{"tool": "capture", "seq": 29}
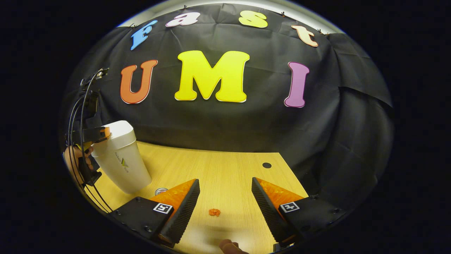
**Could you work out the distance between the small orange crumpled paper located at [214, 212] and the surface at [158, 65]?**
Close to 81.4cm.

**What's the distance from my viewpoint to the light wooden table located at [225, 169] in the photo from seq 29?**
Roughly 53.6cm from the viewpoint.

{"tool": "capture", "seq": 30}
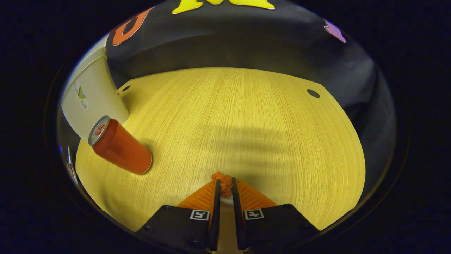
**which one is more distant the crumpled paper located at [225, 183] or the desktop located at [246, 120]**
Probably the desktop.

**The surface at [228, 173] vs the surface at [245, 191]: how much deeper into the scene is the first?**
5.2cm behind.

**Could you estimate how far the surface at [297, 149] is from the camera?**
Depth: 17.0cm.

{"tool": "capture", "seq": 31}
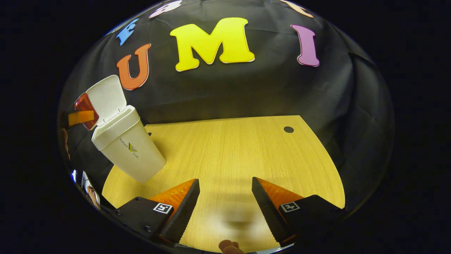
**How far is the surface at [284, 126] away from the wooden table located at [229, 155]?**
Around 33.1cm, point to point.

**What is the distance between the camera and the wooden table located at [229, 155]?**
The camera is 43.0cm from the wooden table located at [229, 155].

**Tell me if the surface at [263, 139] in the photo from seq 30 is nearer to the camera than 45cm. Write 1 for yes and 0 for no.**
1

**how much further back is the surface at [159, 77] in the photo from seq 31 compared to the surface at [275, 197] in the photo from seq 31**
Roughly 33.9cm.

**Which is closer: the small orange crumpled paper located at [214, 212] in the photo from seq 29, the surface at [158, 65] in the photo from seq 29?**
The small orange crumpled paper located at [214, 212] in the photo from seq 29 is in front.

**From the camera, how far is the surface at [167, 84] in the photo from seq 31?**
Approximately 45.7cm.

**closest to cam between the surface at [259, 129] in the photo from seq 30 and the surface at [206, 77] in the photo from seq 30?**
The surface at [259, 129] in the photo from seq 30 is closest.

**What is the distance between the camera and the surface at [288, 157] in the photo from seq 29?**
It's 67.9cm away.

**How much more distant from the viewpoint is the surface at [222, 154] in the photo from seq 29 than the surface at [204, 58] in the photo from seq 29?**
It's 21.0cm deeper.

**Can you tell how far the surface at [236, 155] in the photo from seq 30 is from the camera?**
Somewhere near 17.1cm.

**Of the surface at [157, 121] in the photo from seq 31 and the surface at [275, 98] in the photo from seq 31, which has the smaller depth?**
The surface at [275, 98] in the photo from seq 31, it seems.

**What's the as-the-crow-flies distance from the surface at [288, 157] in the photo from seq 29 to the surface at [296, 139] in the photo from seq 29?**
About 15.3cm apart.

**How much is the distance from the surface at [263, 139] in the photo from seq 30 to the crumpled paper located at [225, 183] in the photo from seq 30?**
They're about 10.8cm apart.

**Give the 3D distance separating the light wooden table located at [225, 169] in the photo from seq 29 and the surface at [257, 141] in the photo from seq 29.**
~26.0cm

